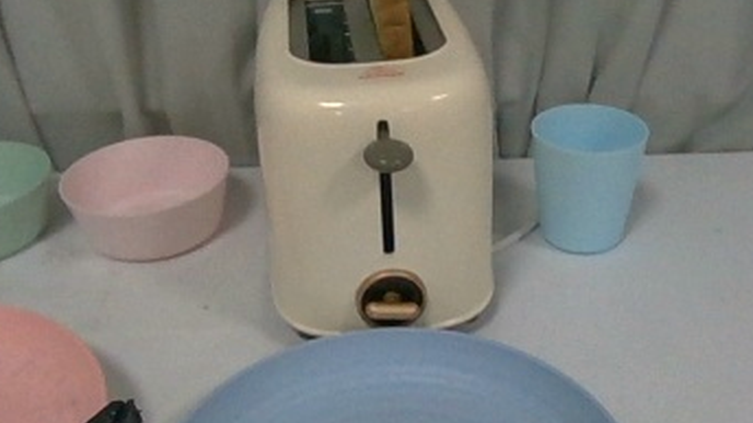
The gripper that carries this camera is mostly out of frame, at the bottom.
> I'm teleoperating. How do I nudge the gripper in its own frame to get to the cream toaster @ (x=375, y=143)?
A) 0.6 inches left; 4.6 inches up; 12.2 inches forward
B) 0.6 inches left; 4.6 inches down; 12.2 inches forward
B) 0.6 inches left; 4.6 inches down; 12.2 inches forward
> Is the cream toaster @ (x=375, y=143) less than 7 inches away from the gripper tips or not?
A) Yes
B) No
B) No
